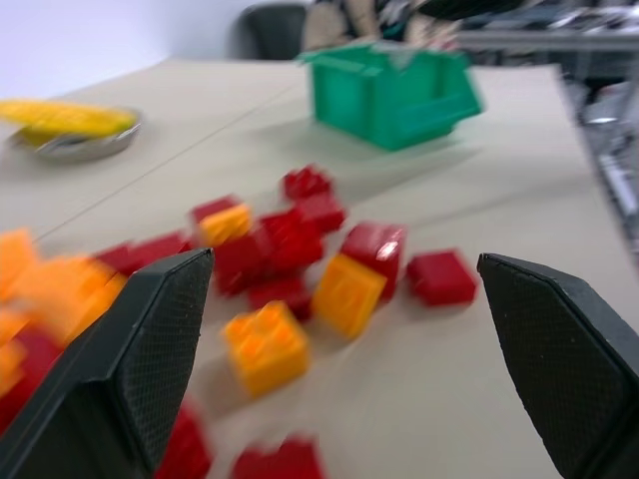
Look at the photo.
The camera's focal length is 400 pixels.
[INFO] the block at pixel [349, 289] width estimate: 3 centimetres
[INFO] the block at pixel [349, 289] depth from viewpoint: 21 centimetres
